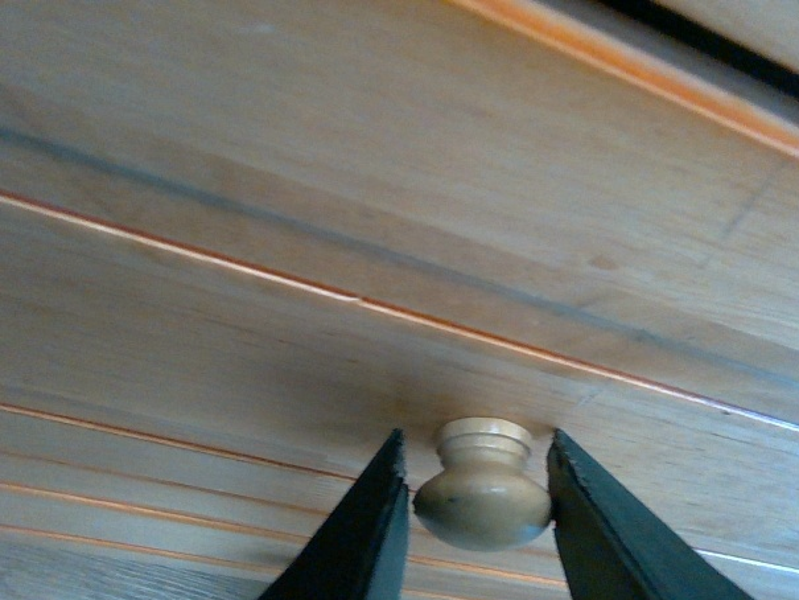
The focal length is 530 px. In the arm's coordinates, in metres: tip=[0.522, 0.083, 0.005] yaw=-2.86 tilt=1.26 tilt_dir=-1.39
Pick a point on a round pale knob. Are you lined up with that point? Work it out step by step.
Round pale knob: pixel (485, 500)
Where the gripper would land if lowered straight down: (464, 441)
Gap right in the image ~ 0.000 m
Gap up in the image ~ -0.016 m
Image right, in the arm's axes = (cos(yaw), sin(yaw)) = (cos(-2.86), sin(-2.86)) = (-0.961, -0.278)
Image up, in the arm's axes = (-sin(yaw), cos(yaw)) = (0.278, -0.961)
Move = gap right * image right + gap up * image up = 0.000 * (-0.961, -0.278) + (-0.016) * (0.278, -0.961) = (-0.004, 0.015) m
Goal = tip + move = (0.522, 0.083) + (-0.004, 0.015) = (0.518, 0.098) m
Distance to move = sqrt((-0.004)**2 + 0.015**2) = 0.016 m
Lined up (within 0.02 m)? 0.016 < 0.02, so yes
